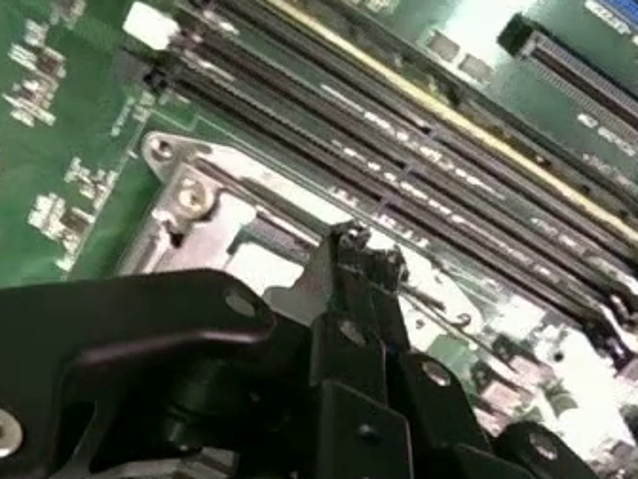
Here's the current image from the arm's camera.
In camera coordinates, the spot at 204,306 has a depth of 11 centimeters.
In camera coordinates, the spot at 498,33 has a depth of 18 centimeters.
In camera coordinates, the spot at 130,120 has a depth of 19 centimeters.
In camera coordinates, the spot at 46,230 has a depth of 20 centimeters.
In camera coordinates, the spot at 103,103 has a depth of 18 centimeters.
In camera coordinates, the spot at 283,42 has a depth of 18 centimeters.
